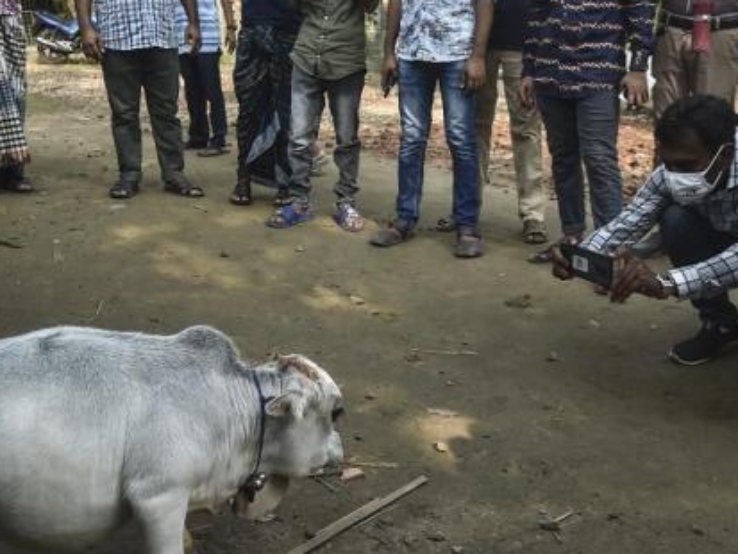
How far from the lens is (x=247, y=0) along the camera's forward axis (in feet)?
19.0

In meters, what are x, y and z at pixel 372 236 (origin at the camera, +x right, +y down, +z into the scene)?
(0.02, -0.23, 5.47)

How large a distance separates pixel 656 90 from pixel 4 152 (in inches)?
154

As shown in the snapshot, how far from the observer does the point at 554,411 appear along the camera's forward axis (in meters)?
3.45

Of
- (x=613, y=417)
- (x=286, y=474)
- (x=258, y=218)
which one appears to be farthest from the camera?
(x=258, y=218)

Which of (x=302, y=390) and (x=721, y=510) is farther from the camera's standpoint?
(x=721, y=510)

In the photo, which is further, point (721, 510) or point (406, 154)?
point (406, 154)

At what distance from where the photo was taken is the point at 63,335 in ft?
6.98

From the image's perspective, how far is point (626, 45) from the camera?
4.81 meters

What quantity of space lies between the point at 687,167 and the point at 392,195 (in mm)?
3330

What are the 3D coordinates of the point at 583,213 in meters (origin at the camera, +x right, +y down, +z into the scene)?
(1.16, -0.34, 5.13)

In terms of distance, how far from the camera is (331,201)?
6371mm

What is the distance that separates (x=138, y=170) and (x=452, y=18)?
93.5 inches

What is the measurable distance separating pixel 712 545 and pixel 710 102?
1.58 m

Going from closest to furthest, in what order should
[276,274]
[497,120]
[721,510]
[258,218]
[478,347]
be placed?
1. [721,510]
2. [478,347]
3. [276,274]
4. [258,218]
5. [497,120]

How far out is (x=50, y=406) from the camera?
1.95m

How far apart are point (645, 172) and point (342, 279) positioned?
352cm

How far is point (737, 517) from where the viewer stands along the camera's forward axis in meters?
2.77

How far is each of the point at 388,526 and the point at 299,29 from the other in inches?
149

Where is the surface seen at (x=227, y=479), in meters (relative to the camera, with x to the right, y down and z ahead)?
(-0.32, 0.46, 2.21)

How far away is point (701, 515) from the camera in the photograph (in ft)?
9.14

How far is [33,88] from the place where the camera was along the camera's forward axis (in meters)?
11.5
